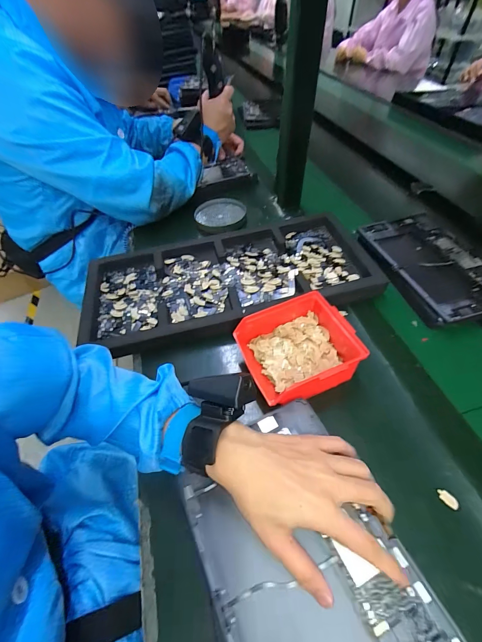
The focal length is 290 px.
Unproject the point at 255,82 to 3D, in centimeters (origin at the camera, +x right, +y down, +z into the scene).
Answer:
(8.4, -139.0, 167.1)

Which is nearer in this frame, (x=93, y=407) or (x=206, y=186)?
(x=93, y=407)

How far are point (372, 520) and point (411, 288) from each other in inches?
13.70

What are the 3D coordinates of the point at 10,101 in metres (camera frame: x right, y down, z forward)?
(-0.360, -0.344, 0.449)

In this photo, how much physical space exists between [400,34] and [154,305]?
1819mm

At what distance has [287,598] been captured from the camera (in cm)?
24.8

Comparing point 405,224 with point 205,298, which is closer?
point 205,298

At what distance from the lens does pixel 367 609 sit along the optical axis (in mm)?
238

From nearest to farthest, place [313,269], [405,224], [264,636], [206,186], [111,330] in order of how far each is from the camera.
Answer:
1. [264,636]
2. [111,330]
3. [313,269]
4. [405,224]
5. [206,186]

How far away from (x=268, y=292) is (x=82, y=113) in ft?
1.471

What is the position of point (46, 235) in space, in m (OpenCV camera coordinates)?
(-0.445, -0.196, 0.658)

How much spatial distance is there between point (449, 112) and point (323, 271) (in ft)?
3.106

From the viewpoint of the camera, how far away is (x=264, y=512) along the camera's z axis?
24.6 centimetres

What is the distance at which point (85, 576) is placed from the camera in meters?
0.328

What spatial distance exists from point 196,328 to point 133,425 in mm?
169

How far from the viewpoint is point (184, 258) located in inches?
21.72

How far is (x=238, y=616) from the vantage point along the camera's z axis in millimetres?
241

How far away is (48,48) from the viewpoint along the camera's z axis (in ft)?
1.580

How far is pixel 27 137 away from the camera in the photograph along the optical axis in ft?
1.576

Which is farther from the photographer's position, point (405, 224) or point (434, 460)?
point (405, 224)

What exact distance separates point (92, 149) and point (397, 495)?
681mm

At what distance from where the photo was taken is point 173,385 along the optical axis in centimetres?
30.6

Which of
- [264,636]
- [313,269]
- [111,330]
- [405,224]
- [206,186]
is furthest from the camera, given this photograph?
[206,186]
